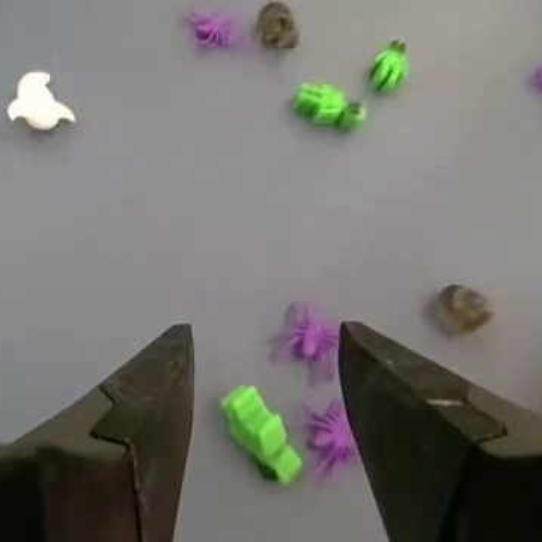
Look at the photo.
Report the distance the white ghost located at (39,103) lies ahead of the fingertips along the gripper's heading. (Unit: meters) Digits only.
0.107
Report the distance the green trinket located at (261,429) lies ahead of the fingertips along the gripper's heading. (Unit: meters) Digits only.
0.034
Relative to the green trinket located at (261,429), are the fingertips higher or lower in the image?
higher
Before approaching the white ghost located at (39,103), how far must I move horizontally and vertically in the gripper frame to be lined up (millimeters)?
left 80, up 49
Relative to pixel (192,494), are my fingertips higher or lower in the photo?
higher
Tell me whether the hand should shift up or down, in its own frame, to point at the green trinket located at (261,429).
down
